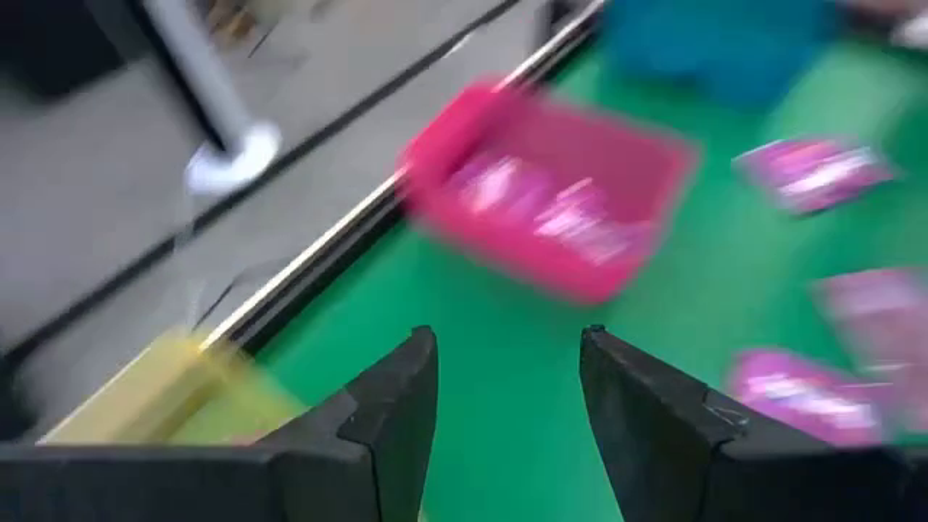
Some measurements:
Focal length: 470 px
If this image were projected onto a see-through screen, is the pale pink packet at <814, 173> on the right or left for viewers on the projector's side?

Right.

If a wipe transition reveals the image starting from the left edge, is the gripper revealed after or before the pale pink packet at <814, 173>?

Before.

